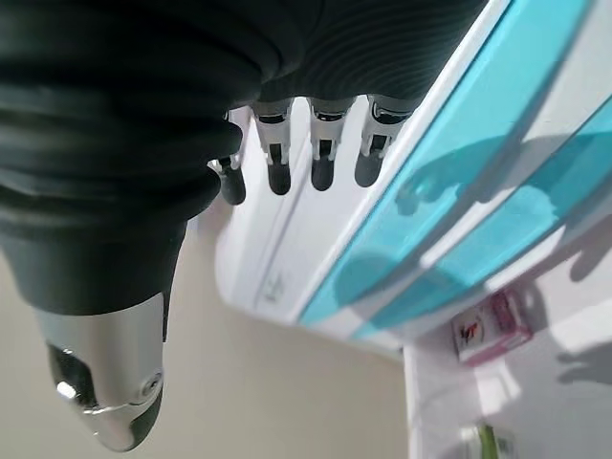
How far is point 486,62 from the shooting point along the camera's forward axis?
159 mm

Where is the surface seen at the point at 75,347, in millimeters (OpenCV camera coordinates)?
(-44, 22, 56)

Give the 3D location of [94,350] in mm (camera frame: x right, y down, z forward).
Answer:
(-41, 23, 58)

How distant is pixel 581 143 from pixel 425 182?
0.092m

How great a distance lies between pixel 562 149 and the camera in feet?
0.592

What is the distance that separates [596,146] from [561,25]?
7.9 centimetres

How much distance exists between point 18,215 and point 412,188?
0.232m

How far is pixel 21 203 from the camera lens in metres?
0.042

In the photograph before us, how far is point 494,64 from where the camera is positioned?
0.521 feet

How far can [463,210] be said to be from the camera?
0.763 ft

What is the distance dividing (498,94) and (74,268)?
0.213m

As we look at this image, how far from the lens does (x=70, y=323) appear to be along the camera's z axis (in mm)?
53

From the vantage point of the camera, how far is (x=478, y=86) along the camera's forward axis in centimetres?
16.8

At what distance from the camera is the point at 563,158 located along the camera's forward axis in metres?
0.184

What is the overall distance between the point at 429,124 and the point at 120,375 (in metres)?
0.208

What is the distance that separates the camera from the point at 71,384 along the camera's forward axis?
0.063 meters

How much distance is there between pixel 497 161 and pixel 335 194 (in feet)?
0.409

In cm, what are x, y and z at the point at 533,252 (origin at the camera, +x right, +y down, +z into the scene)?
(19.7, 1.5, 24.6)
